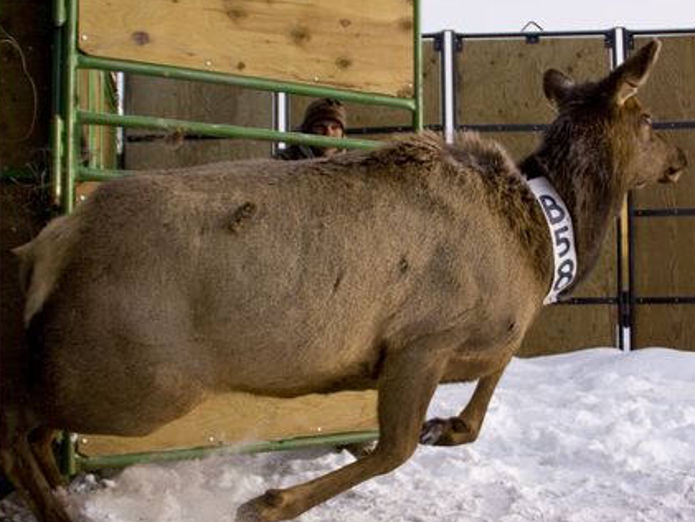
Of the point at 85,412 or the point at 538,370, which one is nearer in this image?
the point at 85,412

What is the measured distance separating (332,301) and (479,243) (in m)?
0.70

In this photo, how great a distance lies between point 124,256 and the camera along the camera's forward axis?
357 cm

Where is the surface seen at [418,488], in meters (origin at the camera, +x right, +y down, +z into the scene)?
(0.41, 1.30, 5.50)

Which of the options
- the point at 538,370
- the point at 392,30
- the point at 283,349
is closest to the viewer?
the point at 283,349

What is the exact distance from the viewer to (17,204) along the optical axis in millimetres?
4852

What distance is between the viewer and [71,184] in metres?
4.91

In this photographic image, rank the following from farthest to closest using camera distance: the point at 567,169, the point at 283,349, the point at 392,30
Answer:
the point at 392,30, the point at 567,169, the point at 283,349

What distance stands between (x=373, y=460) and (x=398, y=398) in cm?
26

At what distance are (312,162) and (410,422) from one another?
1136 mm

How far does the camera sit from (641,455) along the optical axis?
242 inches

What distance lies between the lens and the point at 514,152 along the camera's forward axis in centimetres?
1107

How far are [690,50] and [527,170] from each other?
23.7 ft

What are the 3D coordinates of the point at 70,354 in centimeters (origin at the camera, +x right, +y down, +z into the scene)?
(-101, 34, 358)

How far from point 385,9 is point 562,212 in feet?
7.45

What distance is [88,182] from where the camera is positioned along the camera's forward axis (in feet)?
16.5

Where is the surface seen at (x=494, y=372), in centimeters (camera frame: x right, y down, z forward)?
(69, 52, 446)

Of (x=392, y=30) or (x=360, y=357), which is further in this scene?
(x=392, y=30)

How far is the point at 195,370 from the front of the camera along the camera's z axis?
3.63 m

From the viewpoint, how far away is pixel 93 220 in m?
3.70

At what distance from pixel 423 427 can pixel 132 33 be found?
2564mm

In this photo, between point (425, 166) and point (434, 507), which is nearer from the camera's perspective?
point (425, 166)

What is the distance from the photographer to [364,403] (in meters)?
6.19
